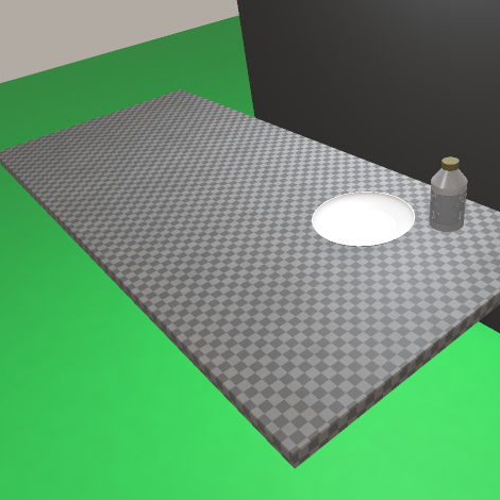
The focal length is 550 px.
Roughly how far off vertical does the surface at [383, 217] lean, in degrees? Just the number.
88
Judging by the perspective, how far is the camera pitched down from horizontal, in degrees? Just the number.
34
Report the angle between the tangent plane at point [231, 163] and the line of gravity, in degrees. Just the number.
90
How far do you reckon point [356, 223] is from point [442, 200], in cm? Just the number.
17
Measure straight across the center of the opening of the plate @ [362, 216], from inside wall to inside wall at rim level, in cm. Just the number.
20
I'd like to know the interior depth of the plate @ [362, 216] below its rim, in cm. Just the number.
2
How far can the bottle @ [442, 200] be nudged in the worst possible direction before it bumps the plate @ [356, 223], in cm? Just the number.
3
